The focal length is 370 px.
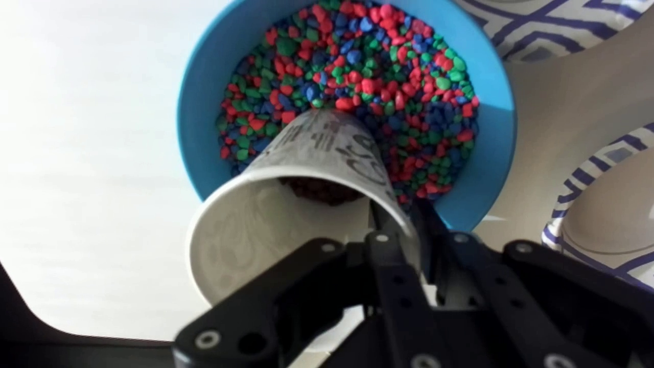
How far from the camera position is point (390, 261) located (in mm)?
112

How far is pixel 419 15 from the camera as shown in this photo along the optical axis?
194 millimetres

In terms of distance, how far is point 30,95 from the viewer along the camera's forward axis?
27.2 cm

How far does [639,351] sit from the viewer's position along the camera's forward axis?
8.9 centimetres

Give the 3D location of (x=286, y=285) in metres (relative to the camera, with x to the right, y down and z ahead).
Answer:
(-0.011, 0.027, 0.101)

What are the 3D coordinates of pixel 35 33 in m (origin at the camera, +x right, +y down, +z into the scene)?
(-0.195, -0.100, 0.249)

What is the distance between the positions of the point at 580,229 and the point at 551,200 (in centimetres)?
3.7

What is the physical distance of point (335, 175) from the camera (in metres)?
0.129

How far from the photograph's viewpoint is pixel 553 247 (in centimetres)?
25.6

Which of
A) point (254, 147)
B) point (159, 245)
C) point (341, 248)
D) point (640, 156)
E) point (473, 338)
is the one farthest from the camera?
point (159, 245)

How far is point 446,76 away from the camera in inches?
8.01

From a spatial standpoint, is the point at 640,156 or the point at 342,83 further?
the point at 640,156

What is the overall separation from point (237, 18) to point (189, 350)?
0.153 m

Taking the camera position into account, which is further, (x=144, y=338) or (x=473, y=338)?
(x=144, y=338)

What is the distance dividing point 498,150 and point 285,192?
12.3cm

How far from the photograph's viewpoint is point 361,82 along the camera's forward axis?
206mm

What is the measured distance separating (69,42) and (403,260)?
0.872 ft

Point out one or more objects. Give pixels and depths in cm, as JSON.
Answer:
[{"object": "cup", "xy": [301, 148], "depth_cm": 14.9}, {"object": "bowl", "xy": [205, 110], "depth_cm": 20.9}]
